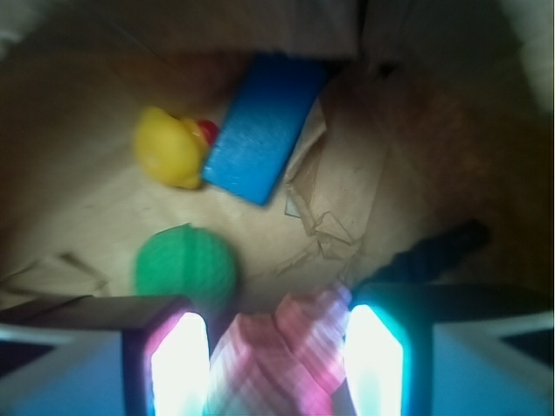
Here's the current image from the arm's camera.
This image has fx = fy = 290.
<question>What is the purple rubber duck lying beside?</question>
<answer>The rubber duck is yellow, not purple, and it lies beside a blue block.</answer>
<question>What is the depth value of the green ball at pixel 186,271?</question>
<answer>0.101 m</answer>
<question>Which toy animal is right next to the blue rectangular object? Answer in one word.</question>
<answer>Duck</answer>
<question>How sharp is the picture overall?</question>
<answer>Soft and blurry</answer>
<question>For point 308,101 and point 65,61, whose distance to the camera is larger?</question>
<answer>Point 308,101</answer>
